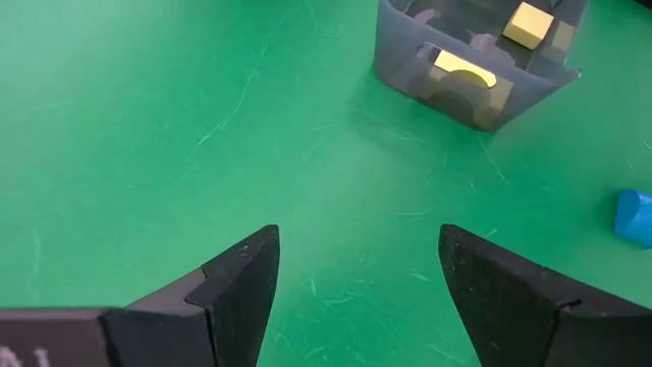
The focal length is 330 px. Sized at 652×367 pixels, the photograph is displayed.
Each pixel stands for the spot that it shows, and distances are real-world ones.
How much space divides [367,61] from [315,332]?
223 mm

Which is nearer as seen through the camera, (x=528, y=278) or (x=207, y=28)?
(x=528, y=278)

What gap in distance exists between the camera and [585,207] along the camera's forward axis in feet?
0.85

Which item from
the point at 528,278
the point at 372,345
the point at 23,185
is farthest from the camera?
the point at 23,185

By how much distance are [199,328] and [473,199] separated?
0.790 ft

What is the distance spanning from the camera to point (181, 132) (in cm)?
26.2

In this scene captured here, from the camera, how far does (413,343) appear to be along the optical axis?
22.3cm

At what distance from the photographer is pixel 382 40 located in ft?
0.79

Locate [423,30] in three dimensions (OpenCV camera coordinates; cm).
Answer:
(6.0, -10.0, 20.9)

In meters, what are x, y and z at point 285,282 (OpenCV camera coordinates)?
(-0.030, 0.067, 0.231)

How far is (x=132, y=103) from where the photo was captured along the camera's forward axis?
0.27 metres

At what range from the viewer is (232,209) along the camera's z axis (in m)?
0.24

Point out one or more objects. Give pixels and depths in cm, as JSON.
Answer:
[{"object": "blue block", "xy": [634, 216], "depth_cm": 24.2}]

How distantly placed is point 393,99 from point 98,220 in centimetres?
24.7

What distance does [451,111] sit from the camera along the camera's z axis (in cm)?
26.6

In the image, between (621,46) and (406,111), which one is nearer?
(406,111)

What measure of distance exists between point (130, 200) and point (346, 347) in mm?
188

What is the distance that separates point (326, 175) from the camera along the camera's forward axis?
25.6 centimetres
